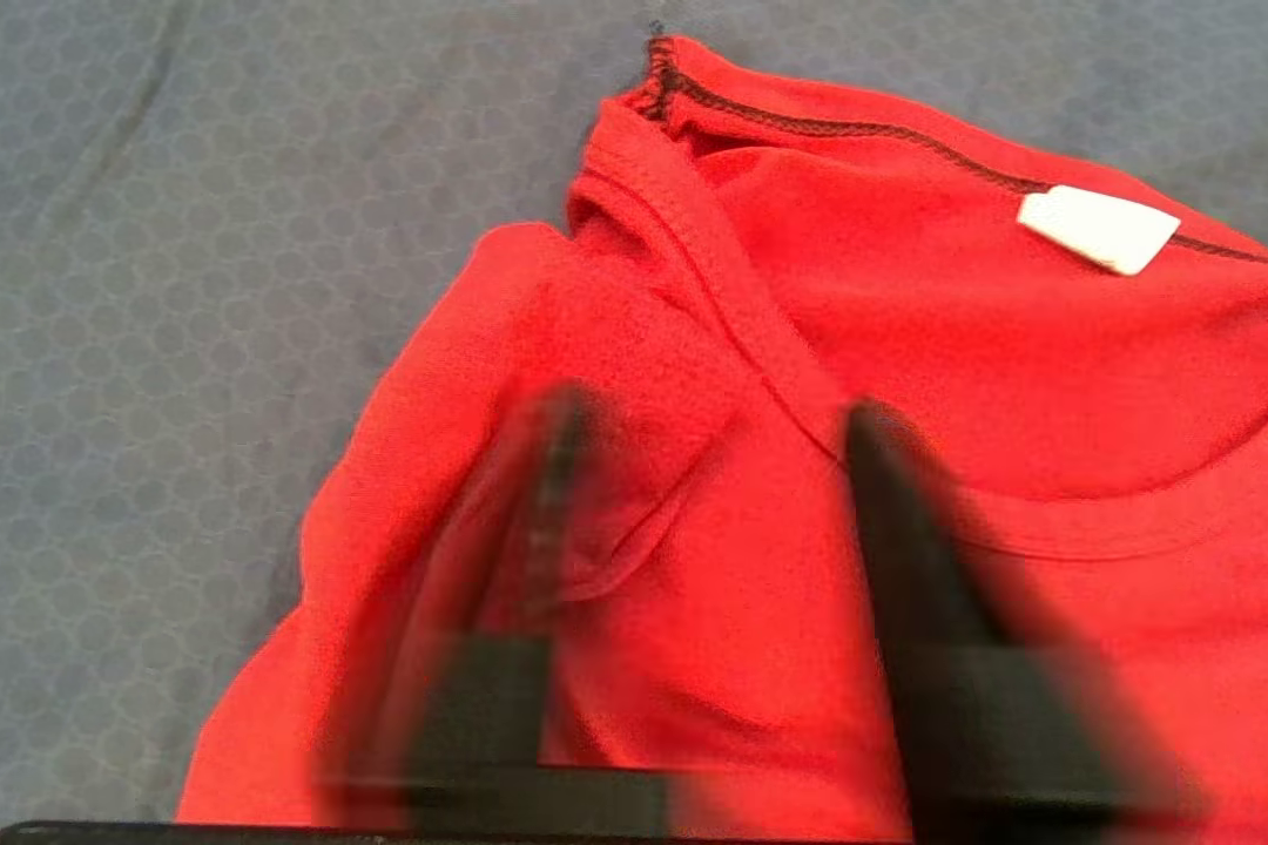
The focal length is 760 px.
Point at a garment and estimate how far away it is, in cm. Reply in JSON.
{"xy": [793, 271], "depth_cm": 15.5}
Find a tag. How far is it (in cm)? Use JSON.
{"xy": [1105, 227], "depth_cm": 16.7}
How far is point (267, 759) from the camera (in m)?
0.124
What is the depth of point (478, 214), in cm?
17.6
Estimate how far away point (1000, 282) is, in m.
0.157
